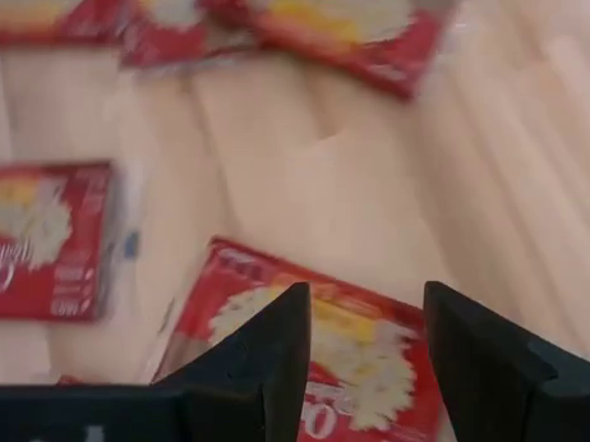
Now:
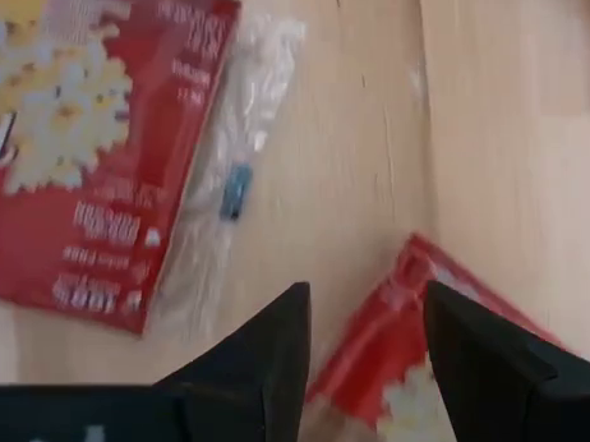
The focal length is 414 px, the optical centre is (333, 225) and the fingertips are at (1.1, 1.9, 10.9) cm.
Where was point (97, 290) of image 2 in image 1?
[69, 304]
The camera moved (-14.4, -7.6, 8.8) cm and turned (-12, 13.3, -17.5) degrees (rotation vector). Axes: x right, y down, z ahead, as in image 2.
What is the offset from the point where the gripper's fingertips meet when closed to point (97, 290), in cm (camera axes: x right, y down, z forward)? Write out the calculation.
Match in image 1: (69, 304)
Lens distortion: small
With the camera's turn undone = (69, 304) rotated by (12, -13.3, 17.5) degrees = (-94, 107)
Shift in x = -94 - 97 = -191 px
Pixels from centre = -94 - 333 = -427 px
Depth = (focal length × move right - pixels from centre × move ahead) / shift = (414 × (-14.4) - (-427) × 8.8) / (-191) = (-5961.6 - (-3757.6)) / (-191) = -2204 / (-191) = 11.5 cm
Right of the camera = (x - centre x) × depth / focal length = (97 - 333) × 11.5 / 414 = -6.6 cm
Down from the camera = (y - centre y) × depth / focal length = (290 - 225) × 11.5 / 414 = 1.8 cm
From the fingertips = (right, down, depth) - fingertips = (-6.6, 1.8, 11.5) - (1.1, 1.9, 10.9) = (-7.7, -0.1, 0.6) cm
Is that point where the fingertips would close? no
